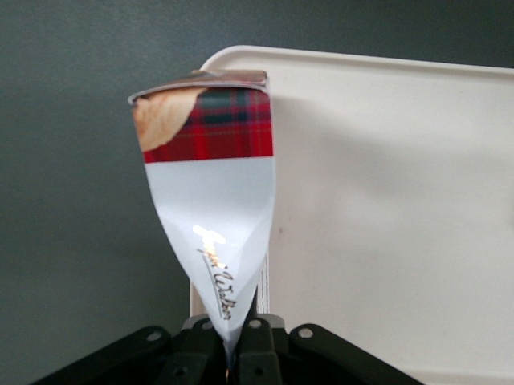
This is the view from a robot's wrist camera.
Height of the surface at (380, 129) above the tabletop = 0.0 centimeters
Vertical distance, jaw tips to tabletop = 9.5 centimeters
